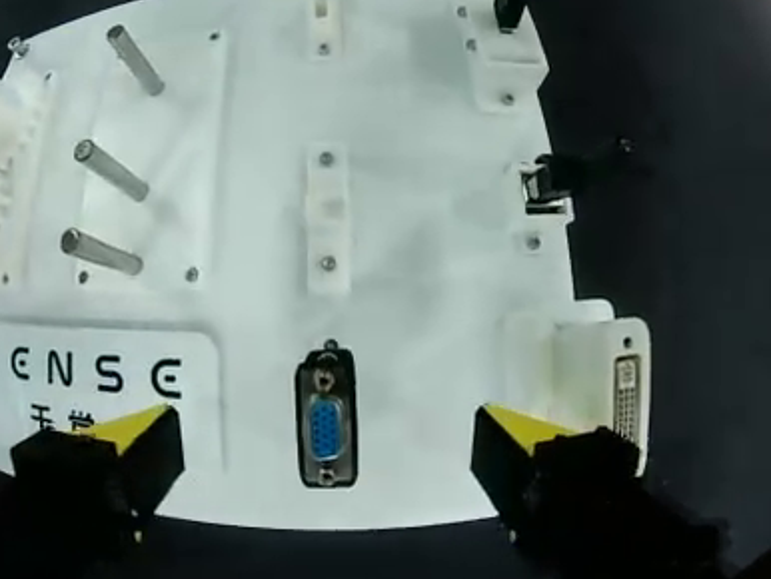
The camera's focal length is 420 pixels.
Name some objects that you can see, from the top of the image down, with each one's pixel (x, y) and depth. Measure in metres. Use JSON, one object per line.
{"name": "metal peg", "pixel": [118, 38], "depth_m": 0.123}
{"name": "metal peg", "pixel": [92, 156], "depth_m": 0.116}
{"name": "metal peg", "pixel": [74, 242], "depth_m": 0.109}

